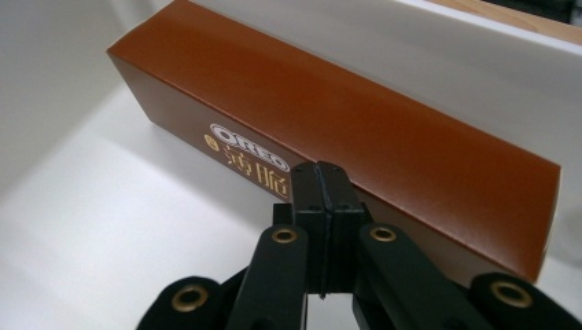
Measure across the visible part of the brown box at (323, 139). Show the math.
Real span ≈ 19.0 cm
Opposite edges: (114, 44), (545, 240)
Span in pixels = √((545 − 114)² + (240 − 44)²) = 473 px
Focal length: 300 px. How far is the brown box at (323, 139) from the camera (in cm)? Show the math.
Distance from the camera = focal length × real span ÷ span in pixels = 300 × 19.0 ÷ 473 = 12.1 cm
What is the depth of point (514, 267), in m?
0.077
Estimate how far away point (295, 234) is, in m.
0.070
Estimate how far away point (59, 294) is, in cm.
13.7
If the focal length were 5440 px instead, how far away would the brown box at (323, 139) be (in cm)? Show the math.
Distance from the camera = focal length × real span ÷ span in pixels = 5440 × 19.0 ÷ 473 = 218.5 cm
